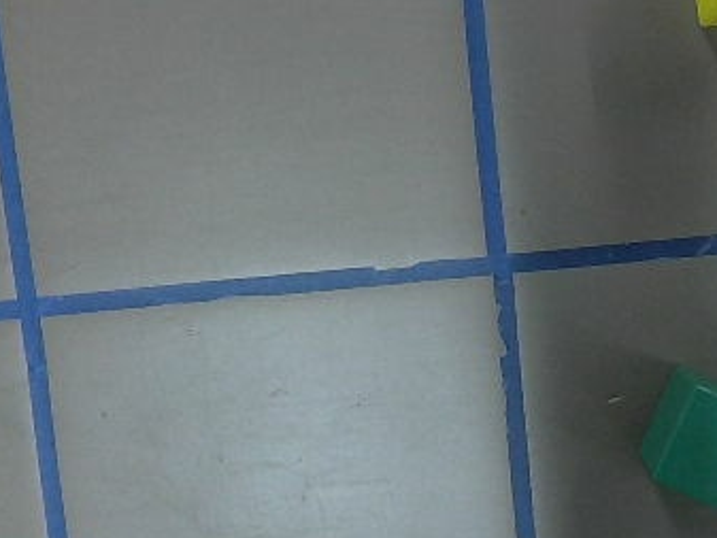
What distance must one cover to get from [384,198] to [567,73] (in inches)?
4.32

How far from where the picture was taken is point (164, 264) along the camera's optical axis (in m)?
0.51

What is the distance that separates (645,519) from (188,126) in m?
0.30

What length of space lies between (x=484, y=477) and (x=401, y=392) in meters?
0.06

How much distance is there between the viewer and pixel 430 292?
1.626 feet

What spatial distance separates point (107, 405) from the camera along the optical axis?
522 mm

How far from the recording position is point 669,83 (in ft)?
1.54

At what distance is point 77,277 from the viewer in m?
0.52

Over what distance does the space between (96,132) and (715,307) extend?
32.1 centimetres

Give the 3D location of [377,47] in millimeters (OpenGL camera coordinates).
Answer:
(10, 109, -488)

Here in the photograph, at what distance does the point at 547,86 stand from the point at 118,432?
0.28 metres

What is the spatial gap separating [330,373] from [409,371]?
0.131 feet

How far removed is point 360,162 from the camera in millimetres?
494

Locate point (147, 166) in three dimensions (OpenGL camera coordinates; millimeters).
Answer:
(-104, 51, -508)

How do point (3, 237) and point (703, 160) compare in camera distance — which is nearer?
point (703, 160)

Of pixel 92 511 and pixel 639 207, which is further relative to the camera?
pixel 92 511

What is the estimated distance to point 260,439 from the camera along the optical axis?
51.4 cm

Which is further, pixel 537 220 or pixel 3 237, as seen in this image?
pixel 3 237

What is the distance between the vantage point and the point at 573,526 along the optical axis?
1.631 ft

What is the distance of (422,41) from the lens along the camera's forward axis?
485mm

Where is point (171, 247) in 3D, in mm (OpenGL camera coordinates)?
(-93, 11, -510)
